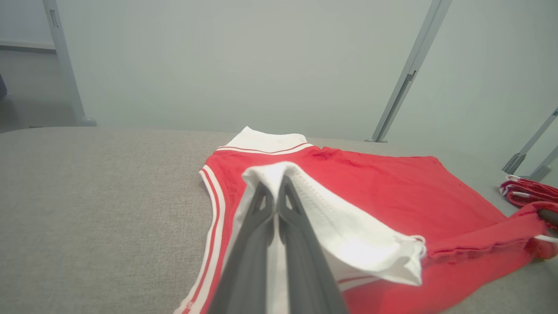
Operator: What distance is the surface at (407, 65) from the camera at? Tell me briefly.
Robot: The estimated depth of the surface at (407, 65) from the camera is 0.672m.
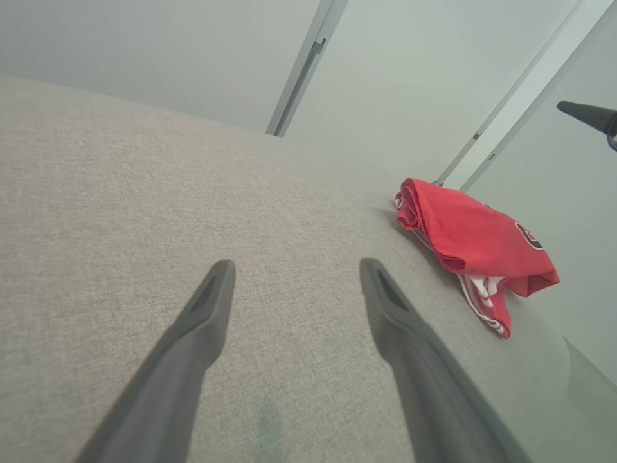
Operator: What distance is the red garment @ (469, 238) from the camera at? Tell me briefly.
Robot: The estimated depth of the red garment @ (469, 238) from the camera is 0.356m.
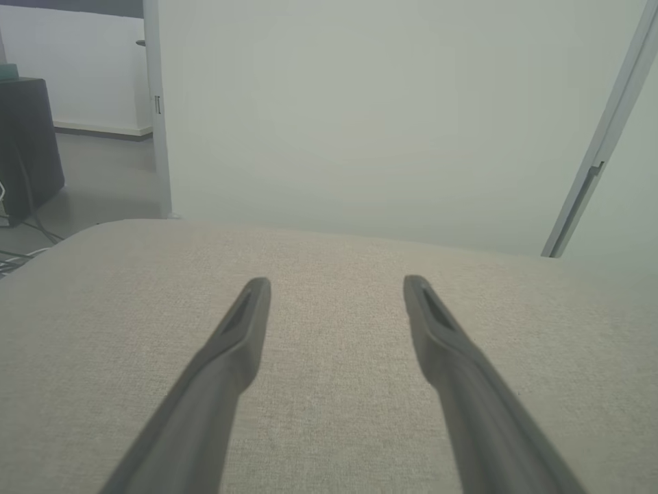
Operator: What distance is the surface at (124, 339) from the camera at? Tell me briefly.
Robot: The estimated depth of the surface at (124, 339) from the camera is 0.272m.
